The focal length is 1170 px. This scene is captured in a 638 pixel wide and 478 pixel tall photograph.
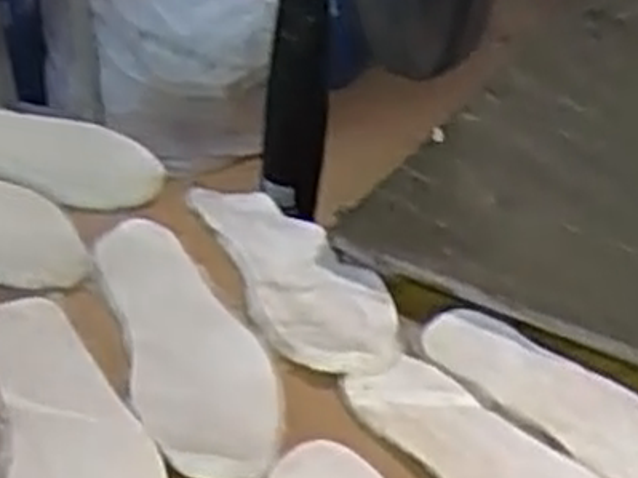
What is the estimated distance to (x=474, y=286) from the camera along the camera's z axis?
2.769ft

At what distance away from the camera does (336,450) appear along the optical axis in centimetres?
75.0

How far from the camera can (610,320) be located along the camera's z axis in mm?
827

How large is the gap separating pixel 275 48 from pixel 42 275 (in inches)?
40.34

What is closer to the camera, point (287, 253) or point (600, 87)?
point (287, 253)

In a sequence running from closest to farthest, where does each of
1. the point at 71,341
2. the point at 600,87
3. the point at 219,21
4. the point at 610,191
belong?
1. the point at 71,341
2. the point at 610,191
3. the point at 600,87
4. the point at 219,21

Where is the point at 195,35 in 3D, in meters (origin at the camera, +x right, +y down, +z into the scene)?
(-0.199, -0.328, 1.905)

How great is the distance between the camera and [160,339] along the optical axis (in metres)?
0.821

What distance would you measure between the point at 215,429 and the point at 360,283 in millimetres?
183

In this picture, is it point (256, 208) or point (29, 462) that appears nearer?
point (29, 462)

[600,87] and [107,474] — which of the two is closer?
[107,474]

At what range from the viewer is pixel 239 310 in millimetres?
870

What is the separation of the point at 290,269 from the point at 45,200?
0.692 ft

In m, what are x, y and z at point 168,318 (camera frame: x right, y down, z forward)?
(-0.107, 0.057, 0.832)

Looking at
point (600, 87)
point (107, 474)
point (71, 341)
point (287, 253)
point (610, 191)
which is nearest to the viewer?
point (107, 474)

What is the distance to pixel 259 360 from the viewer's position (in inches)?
31.88

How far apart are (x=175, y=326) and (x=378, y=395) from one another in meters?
0.152

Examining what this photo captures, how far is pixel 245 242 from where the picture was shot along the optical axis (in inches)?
36.49

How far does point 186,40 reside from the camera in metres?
1.895

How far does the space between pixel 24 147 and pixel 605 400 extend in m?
0.517

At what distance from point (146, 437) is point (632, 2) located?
0.729 meters

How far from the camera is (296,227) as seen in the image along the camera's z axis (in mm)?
930

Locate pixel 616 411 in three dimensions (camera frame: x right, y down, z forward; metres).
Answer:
(0.201, 0.116, 0.784)
